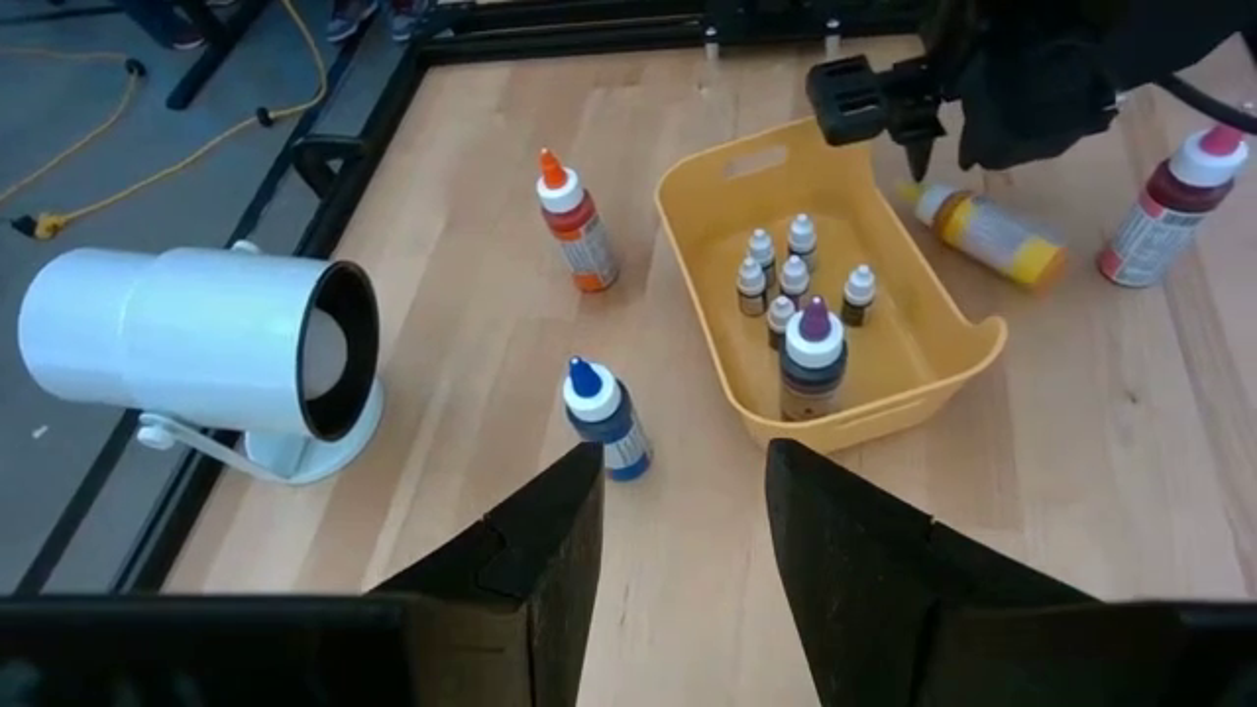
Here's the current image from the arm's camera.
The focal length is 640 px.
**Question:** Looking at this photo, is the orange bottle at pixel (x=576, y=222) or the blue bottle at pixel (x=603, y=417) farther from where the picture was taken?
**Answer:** I think the orange bottle.

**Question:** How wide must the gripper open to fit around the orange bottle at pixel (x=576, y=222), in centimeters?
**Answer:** About 3.2 cm.

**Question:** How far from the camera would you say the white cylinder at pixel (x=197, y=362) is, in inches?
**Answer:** Looks like 12.9 in.

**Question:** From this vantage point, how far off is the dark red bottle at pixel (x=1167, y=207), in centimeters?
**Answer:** 34.4 cm from the camera.

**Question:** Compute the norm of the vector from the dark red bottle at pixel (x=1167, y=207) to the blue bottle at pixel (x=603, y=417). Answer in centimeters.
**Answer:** My estimate is 32.7 cm.

